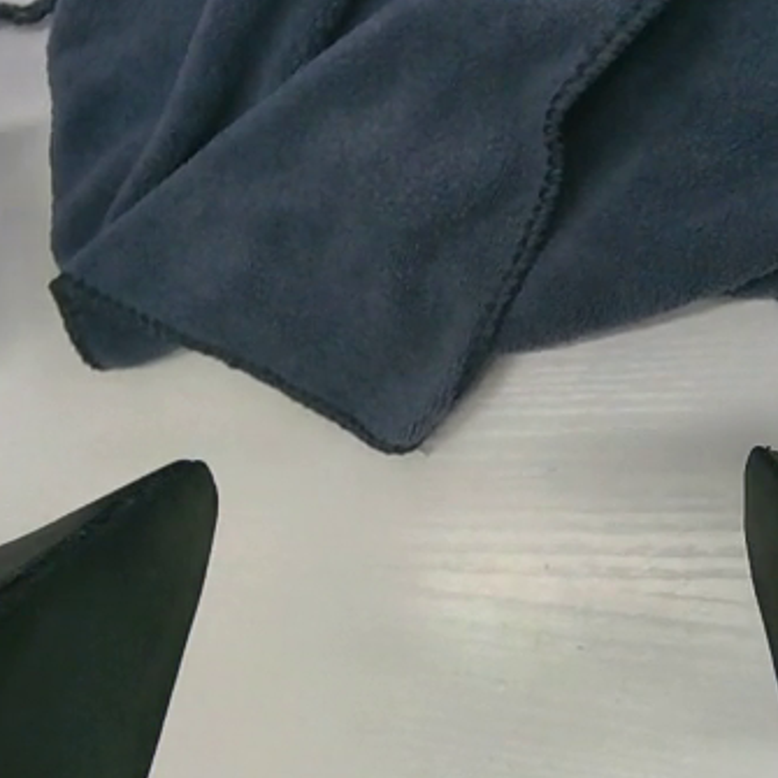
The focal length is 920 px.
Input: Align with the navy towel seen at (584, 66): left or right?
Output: right
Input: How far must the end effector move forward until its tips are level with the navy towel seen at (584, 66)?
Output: about 9.6 cm
